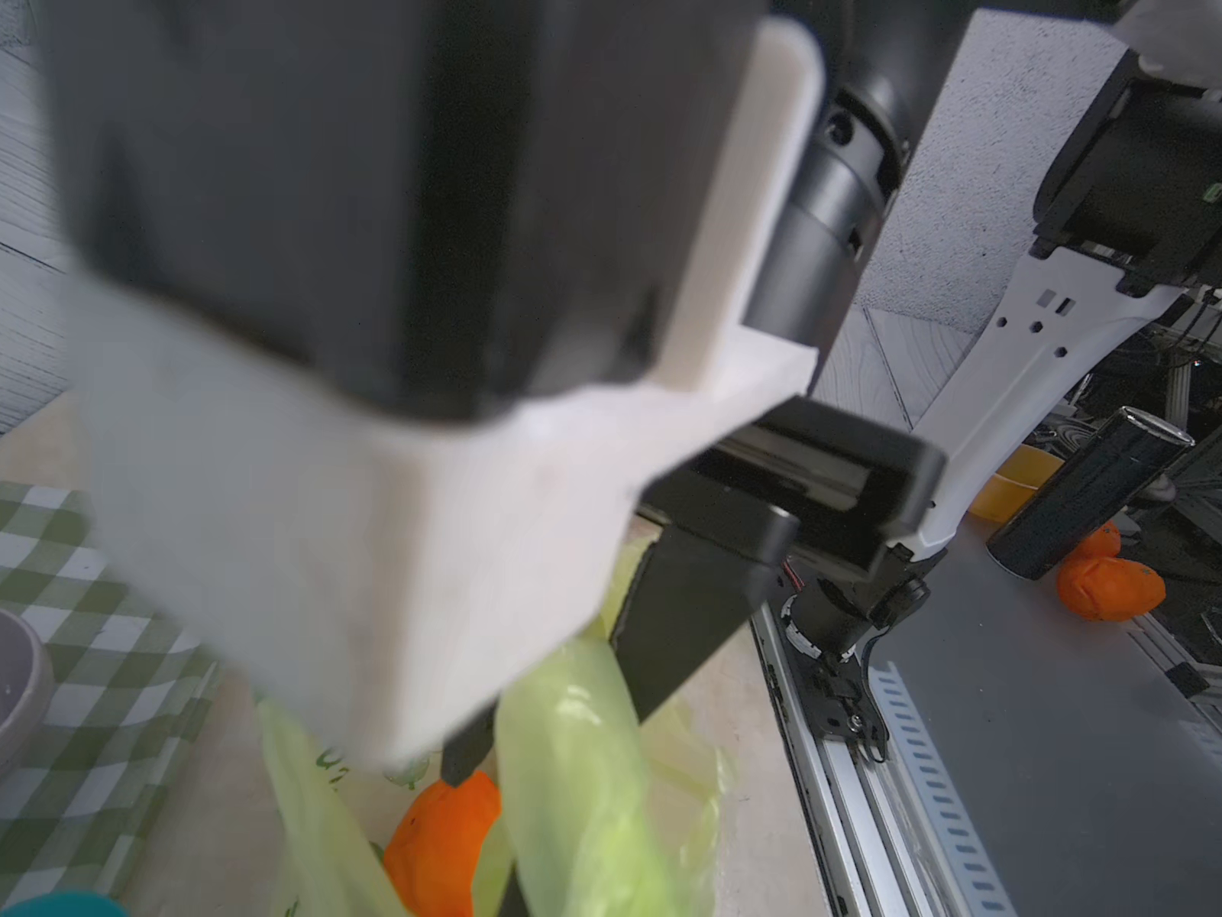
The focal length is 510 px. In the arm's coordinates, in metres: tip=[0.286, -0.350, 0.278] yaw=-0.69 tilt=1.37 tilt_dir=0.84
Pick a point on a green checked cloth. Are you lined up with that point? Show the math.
Green checked cloth: pixel (56, 829)
Where the gripper would land if lowered vertically: below the picture
Error right in the picture ≈ -0.215 m
Error up in the picture ≈ 0.059 m
Picture right, in the arm's axes = (cos(yaw), sin(yaw)) = (cos(-0.69), sin(-0.69)) = (0.771, -0.637)
Picture up, in the arm's axes = (-sin(yaw), cos(yaw)) = (0.637, 0.771)
Move = error right × picture right + error up × picture up = -0.215 × (0.771, -0.637) + 0.059 × (0.637, 0.771) = (-0.128, 0.182) m
New position = tip + move = (0.286, -0.350) + (-0.128, 0.182) = (0.158, -0.168) m
Length of the move = √((-0.128)² + 0.182²) = 0.223 m
Lined up (within 0.02 m)? 0.223 ≥ 0.02, so no
